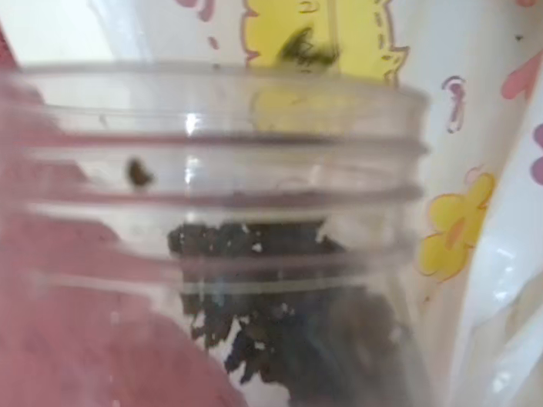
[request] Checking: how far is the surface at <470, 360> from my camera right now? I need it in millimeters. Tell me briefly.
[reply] 146 millimetres, roughly.
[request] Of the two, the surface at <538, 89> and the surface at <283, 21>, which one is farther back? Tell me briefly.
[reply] It would be the surface at <283, 21>.
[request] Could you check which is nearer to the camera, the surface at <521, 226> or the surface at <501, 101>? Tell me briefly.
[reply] Closer: the surface at <521, 226>
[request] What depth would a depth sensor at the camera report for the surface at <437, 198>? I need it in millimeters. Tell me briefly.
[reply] 198 millimetres from the camera.
